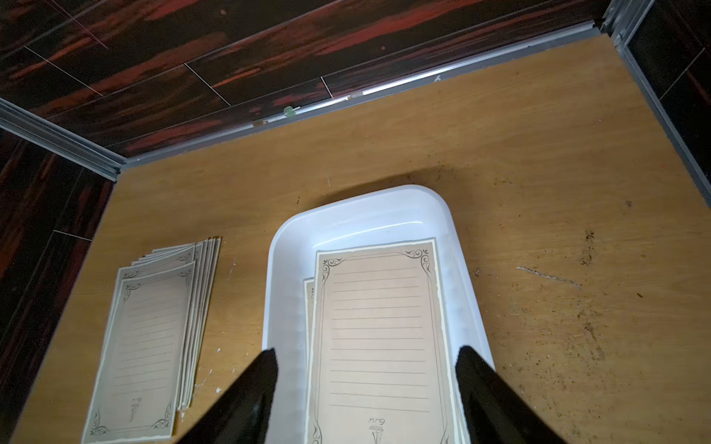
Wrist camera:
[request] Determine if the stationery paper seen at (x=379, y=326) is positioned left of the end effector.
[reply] no
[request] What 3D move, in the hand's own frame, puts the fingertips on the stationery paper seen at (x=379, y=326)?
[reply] right: 0.9 inches, down: 7.0 inches and forward: 6.9 inches
